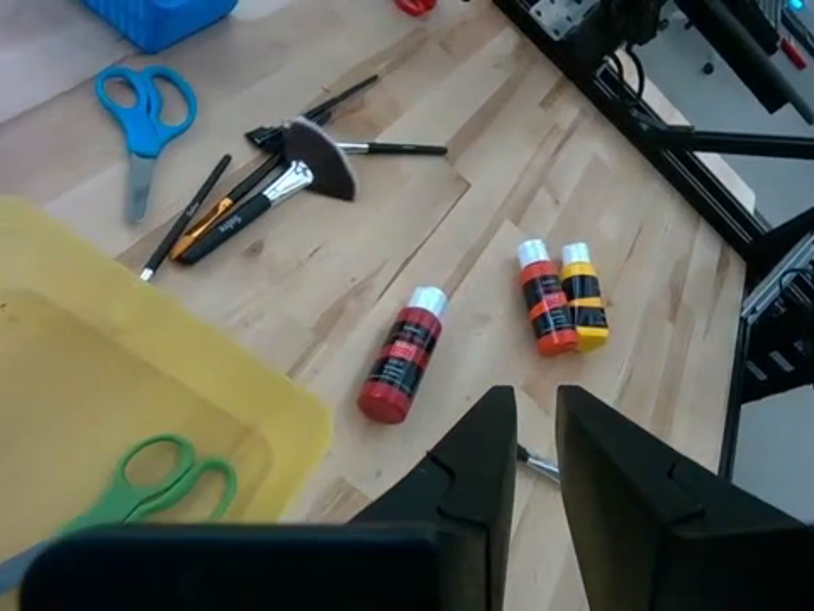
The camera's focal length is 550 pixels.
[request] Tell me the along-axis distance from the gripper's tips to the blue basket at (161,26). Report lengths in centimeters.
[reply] 29.7 centimeters in the pointing direction.
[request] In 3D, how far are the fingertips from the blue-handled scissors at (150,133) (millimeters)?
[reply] Roughly 351 millimeters.
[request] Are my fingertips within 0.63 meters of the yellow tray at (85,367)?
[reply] yes
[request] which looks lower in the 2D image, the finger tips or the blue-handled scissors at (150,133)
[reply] The finger tips are lower in the 2D image.
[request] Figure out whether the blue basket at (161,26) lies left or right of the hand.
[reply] Left, as far as I can tell.
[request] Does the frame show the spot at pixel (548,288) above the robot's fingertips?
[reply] Yes.
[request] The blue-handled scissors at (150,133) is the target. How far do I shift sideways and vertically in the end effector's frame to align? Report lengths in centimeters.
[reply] The gripper should go 22.6 centimeters left and 4.3 centimeters up.
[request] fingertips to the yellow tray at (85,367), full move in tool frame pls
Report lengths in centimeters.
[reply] The fingertips will meet the yellow tray at (85,367) after a gripper-frame move of 21.9 centimeters left, 6.8 centimeters down and 15.7 centimeters forward.
